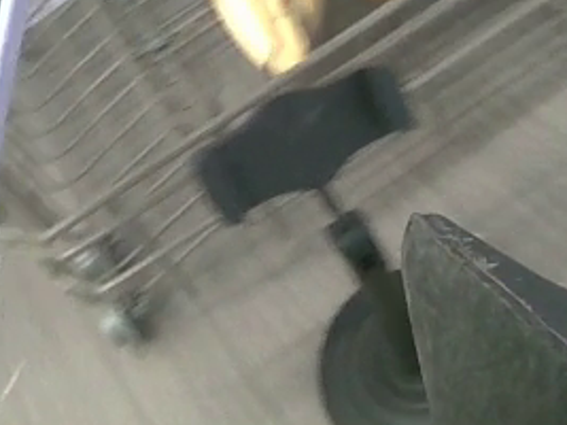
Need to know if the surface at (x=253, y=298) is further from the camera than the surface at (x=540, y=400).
Yes
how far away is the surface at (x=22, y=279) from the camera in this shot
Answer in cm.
Close to 57.5 centimetres.
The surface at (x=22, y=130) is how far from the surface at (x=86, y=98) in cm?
roughly 6.3 centimetres
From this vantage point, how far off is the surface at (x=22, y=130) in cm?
Estimated at 65.1 centimetres.
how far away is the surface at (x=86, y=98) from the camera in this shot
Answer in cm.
Around 63.3 centimetres.
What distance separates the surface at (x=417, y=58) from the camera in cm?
56.0 centimetres.
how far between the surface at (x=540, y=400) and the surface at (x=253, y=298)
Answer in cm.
About 41.9 centimetres, straight-line.
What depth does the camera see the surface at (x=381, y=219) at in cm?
Roughly 50.8 centimetres.
